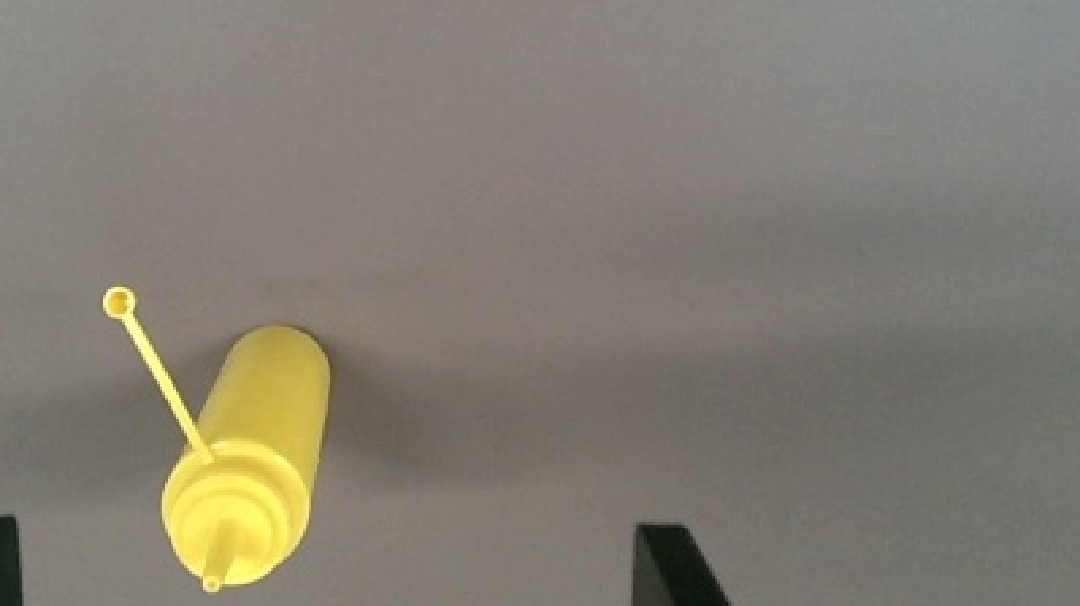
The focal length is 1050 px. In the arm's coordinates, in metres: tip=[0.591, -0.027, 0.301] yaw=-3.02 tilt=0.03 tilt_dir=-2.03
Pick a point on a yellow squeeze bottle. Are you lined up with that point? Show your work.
Yellow squeeze bottle: pixel (239, 493)
Where the gripper would land: (364, 238)
Gap right in the image ≈ -0.037 m
Gap up in the image ≈ -0.057 m
Image right, in the arm's axes = (cos(yaw), sin(yaw)) = (cos(-3.02), sin(-3.02)) = (-0.993, -0.121)
Image up, in the arm's axes = (-sin(yaw), cos(yaw)) = (0.121, -0.993)
Move = gap right × image right + gap up × image up = -0.037 × (-0.993, -0.121) + (-0.057) × (0.121, -0.993) = (0.030, 0.061) m
Goal = tip + move = (0.591, -0.027) + (0.030, 0.061) = (0.621, 0.034) m
Length of the move = √(0.030² + 0.061²) = 0.068 m
Lined up (within 0.02 m)? 0.068 ≥ 0.02, so no
